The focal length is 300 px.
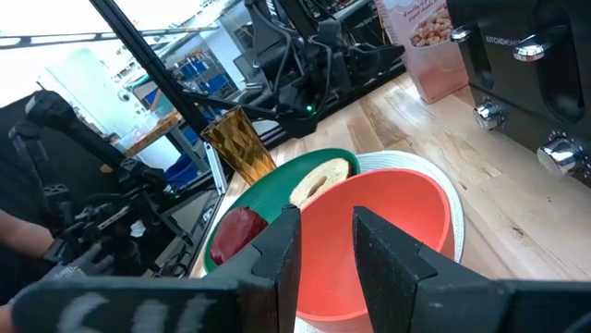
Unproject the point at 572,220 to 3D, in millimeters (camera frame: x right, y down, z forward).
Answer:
(200, 37, 220)

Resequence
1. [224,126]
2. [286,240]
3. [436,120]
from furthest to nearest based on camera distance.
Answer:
[224,126] > [436,120] > [286,240]

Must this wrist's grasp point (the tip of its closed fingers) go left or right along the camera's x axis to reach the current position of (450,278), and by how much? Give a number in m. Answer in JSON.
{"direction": "right", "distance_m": 0.019}

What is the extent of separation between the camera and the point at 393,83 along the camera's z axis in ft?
2.21

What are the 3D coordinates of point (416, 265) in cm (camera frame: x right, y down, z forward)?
(2.5, 2.1, 6.5)

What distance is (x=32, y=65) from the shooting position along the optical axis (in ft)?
10.63

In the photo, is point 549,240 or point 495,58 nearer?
point 549,240

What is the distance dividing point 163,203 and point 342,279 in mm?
763

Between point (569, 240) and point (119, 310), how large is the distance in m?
0.28

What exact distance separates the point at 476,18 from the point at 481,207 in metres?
0.17

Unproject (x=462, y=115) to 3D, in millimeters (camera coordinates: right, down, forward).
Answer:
(230, -77, 427)

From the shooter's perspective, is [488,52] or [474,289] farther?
[488,52]

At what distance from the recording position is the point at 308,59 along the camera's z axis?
1.518 ft

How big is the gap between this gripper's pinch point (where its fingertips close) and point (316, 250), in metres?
0.18

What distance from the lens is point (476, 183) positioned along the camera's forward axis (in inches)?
12.01

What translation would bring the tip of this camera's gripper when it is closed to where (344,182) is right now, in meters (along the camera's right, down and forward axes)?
(0.031, -0.006, 0.174)

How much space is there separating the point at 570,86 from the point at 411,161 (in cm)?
19.4

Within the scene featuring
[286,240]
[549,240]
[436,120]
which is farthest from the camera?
[436,120]

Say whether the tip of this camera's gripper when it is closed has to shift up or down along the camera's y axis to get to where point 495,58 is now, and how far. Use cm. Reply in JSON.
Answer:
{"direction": "up", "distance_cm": 11.7}

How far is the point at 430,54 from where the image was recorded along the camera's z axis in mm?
474

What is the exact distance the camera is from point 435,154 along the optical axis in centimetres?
38.3

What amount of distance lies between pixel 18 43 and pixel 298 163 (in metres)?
4.24

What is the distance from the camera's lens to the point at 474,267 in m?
0.23

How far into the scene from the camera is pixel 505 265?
0.22 m

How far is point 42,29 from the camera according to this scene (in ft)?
11.06

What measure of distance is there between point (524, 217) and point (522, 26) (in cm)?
14.7

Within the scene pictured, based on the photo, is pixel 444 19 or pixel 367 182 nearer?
pixel 367 182
